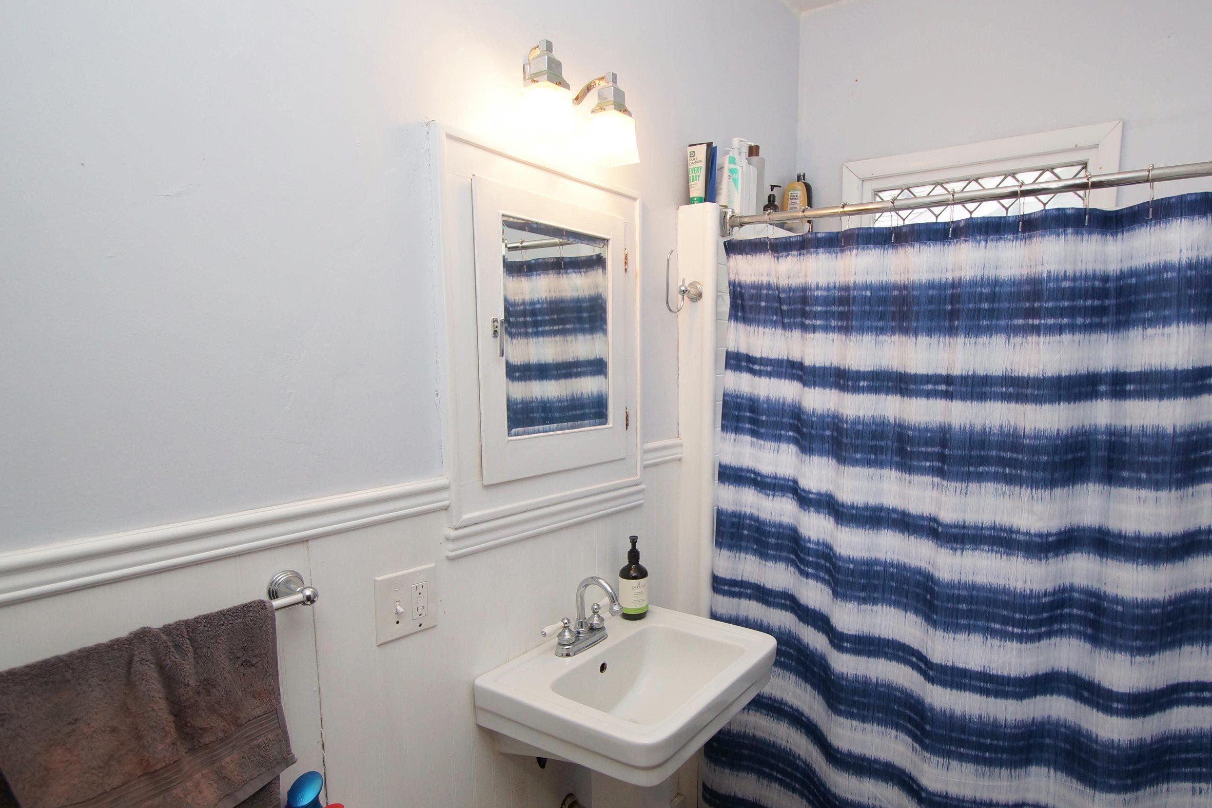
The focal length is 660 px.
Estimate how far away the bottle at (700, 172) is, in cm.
174.0
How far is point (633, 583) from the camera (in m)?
1.581
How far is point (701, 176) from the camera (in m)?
1.718
